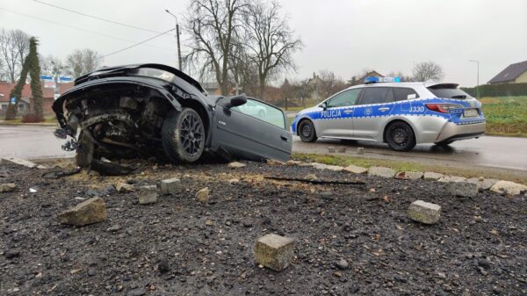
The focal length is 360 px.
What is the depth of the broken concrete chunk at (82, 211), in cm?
264.1
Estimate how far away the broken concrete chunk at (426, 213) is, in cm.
265.0
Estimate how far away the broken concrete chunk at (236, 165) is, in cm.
515.2
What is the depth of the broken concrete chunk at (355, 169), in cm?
498.0
